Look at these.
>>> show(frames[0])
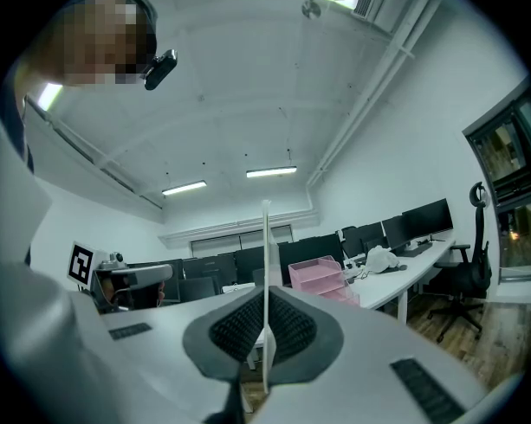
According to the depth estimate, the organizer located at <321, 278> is two feet from the camera.
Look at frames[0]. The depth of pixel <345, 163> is nine feet.
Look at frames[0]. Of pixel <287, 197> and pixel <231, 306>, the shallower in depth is pixel <231, 306>.
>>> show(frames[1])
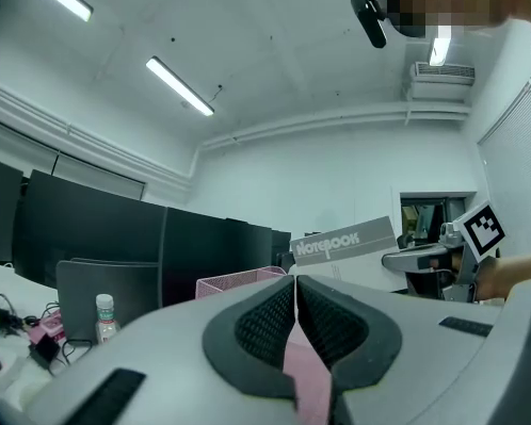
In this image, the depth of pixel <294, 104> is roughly eight feet.
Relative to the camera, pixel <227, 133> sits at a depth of eleven feet.
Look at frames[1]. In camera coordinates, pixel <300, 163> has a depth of eight feet.
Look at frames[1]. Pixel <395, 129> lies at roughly six feet from the camera.
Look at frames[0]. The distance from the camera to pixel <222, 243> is fourteen feet.
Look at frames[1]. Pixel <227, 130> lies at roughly eleven feet from the camera.
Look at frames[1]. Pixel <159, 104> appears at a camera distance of eight feet.
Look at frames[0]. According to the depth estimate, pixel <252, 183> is fourteen feet from the camera.
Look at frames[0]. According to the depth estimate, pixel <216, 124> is seven feet from the camera.
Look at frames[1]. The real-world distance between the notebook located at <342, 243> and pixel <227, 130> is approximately twelve feet.
